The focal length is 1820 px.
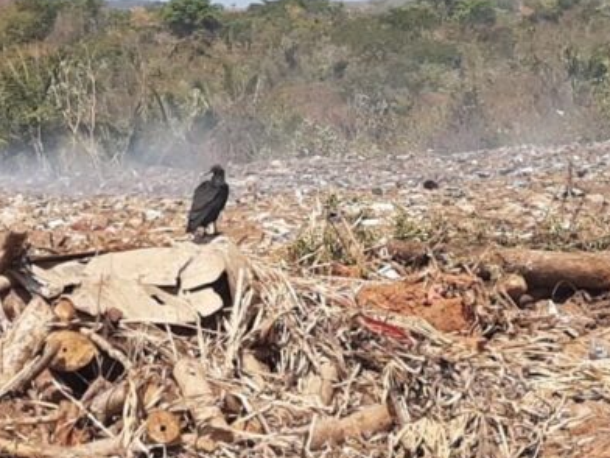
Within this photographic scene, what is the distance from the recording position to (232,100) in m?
24.7

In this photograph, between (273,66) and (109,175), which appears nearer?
(109,175)

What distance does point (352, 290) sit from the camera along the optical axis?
12.1 metres

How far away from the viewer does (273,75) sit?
95.2ft

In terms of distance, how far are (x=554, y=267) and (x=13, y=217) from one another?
5.35 metres

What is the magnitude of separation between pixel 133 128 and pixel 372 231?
965 centimetres

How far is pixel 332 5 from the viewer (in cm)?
4588

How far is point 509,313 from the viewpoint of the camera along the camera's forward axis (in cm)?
1232

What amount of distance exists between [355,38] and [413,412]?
74.1 feet

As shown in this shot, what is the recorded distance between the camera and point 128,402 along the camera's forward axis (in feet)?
33.1

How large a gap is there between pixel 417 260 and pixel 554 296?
1.01 meters

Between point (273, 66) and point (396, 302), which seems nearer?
point (396, 302)

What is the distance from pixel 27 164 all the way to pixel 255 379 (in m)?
11.5

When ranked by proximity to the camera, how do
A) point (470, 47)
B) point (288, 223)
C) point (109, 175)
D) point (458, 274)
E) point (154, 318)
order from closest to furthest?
point (154, 318), point (458, 274), point (288, 223), point (109, 175), point (470, 47)

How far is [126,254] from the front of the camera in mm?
11169

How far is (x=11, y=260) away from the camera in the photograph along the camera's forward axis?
10.7 m

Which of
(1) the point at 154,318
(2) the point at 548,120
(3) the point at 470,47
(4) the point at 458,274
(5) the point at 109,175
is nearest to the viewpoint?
(1) the point at 154,318

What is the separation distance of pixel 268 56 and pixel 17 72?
7.98m

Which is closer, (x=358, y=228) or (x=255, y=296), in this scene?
(x=255, y=296)

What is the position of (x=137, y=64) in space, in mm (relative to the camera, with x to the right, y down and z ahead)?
(-2353, -2311, 25641)

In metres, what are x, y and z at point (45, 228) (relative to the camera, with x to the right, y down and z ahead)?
(-2.14, -0.01, 15.05)

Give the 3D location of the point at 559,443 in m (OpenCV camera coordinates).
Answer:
(1.53, 1.29, 10.93)

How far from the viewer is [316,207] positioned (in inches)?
576
